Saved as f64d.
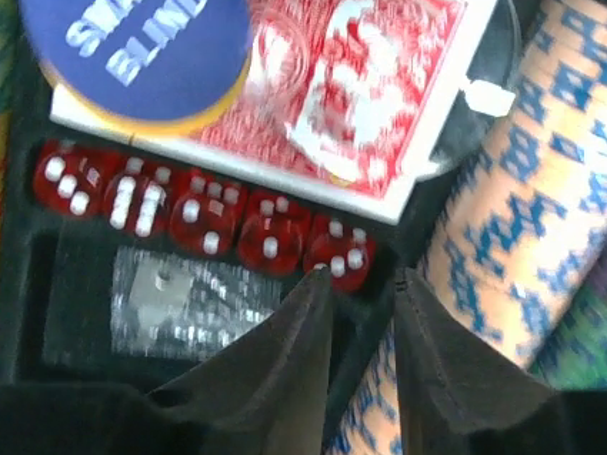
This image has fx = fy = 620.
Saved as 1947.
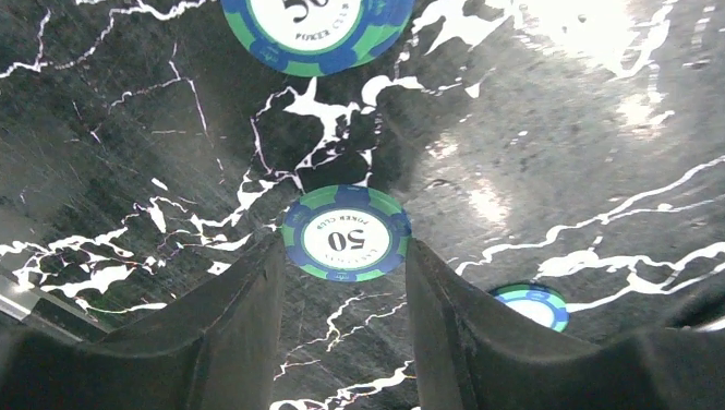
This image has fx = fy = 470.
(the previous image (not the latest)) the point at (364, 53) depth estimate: 0.14 m.
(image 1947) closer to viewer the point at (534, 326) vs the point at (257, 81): The point at (534, 326).
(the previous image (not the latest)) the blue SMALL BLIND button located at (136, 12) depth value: 0.13 m.
